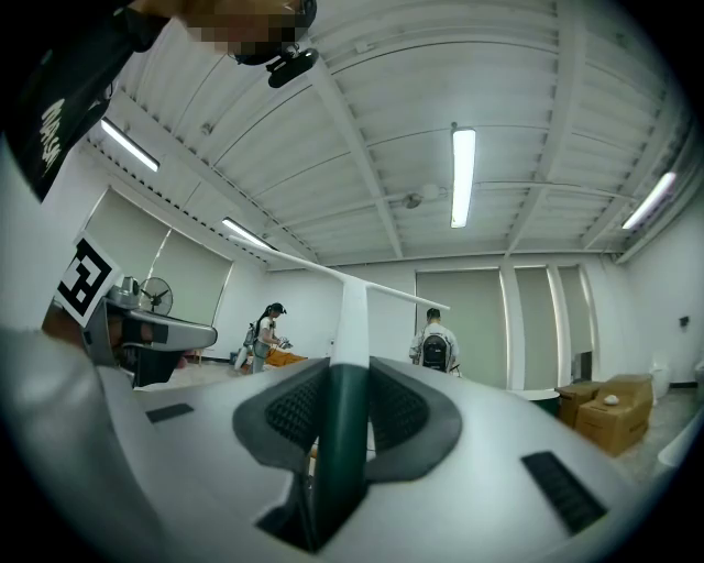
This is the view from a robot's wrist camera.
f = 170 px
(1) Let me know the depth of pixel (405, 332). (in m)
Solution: Estimated at 2.596 meters.
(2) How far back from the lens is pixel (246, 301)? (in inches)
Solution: Somewhere near 154.4 inches.
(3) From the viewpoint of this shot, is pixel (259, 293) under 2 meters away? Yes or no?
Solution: No.
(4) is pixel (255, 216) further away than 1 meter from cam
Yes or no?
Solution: Yes.
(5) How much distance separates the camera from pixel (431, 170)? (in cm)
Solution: 146.8 centimeters from the camera.
